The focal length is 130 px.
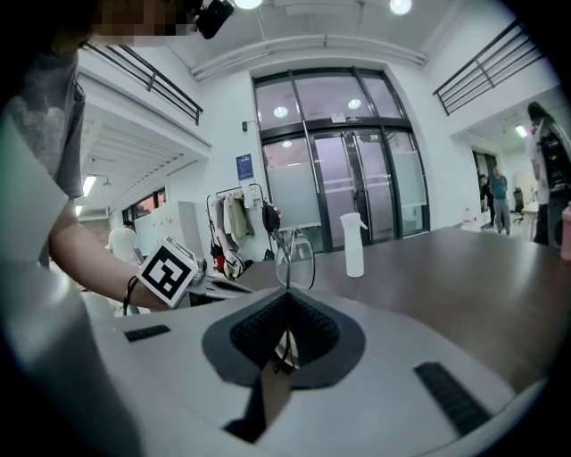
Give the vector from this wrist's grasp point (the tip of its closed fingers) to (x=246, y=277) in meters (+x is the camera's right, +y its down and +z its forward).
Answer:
(-0.158, 0.167, 0.410)

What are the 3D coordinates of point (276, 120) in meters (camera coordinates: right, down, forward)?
(-0.226, -2.170, 2.405)

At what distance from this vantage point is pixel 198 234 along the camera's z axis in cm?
254.5

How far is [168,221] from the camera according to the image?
6.995ft

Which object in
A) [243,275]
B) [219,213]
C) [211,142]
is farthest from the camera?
[211,142]

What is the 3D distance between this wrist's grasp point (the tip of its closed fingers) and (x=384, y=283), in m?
0.348

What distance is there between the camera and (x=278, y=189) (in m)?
2.570

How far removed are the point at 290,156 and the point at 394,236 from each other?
272.3cm

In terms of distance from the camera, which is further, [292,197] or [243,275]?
[292,197]

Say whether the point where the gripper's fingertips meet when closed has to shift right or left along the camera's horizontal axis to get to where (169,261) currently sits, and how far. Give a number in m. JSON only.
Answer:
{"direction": "left", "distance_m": 0.141}

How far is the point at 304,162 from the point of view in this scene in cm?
246.5

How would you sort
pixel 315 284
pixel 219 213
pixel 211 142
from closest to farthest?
pixel 315 284 < pixel 219 213 < pixel 211 142

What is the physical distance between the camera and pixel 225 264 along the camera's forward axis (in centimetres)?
204.5

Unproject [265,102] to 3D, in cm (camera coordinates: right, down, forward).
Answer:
(-48.0, -271.4, 237.9)

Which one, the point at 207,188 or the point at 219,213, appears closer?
the point at 219,213

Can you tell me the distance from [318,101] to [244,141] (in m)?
1.872

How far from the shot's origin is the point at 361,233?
97.76 inches

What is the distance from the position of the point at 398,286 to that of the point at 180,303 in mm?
447

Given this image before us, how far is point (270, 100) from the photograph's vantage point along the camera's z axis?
2366 mm

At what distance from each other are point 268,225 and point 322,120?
7.665ft

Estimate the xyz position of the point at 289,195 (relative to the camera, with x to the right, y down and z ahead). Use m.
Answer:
(0.051, -0.536, 2.564)

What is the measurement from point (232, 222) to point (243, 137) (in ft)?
5.427

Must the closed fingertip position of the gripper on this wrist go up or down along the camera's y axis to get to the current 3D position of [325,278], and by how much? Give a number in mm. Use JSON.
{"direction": "down", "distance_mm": 125}

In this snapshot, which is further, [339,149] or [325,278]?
[339,149]

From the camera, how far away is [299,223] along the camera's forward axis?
2.605 m

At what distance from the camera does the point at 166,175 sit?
99.59 inches

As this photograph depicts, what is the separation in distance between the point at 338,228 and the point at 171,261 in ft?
8.781
